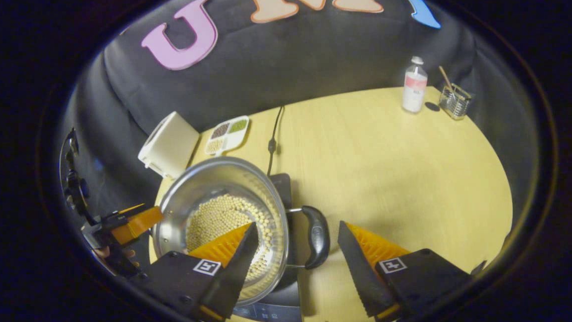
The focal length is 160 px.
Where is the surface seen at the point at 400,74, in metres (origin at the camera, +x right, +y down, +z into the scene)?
(0.374, -0.332, 0.352)

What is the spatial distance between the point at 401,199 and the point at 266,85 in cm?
46.1

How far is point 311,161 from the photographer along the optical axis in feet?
1.04

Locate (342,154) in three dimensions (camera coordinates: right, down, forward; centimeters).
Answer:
(11.3, -1.5, 30.6)

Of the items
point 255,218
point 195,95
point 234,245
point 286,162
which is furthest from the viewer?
point 195,95

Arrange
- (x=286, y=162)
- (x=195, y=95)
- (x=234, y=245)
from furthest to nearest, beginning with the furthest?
(x=195, y=95) > (x=286, y=162) > (x=234, y=245)

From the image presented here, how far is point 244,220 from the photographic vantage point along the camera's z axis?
0.23m

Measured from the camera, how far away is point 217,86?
397mm

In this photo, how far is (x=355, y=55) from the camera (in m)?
0.33

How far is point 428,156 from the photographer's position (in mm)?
235

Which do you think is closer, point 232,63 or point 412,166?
point 412,166

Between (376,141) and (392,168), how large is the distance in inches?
3.21

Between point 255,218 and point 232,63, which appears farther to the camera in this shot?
point 232,63

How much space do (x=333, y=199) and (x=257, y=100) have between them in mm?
395

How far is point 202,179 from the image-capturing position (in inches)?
9.69

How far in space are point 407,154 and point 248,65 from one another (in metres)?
0.46

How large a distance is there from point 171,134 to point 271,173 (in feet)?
1.05

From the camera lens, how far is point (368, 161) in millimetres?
278

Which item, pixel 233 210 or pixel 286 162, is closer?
pixel 233 210

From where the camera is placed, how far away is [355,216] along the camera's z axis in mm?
222

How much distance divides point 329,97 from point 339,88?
49mm

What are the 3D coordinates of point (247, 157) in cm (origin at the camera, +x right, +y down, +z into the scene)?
(-9.4, -1.1, 38.4)

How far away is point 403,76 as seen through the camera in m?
0.36
